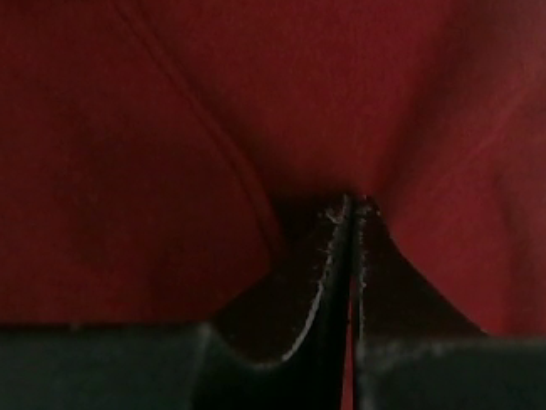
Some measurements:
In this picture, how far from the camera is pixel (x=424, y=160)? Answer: It's roughly 145 millimeters from the lens.
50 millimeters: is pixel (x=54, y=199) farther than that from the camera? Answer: yes
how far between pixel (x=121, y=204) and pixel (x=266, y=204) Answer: Roughly 28 millimeters.
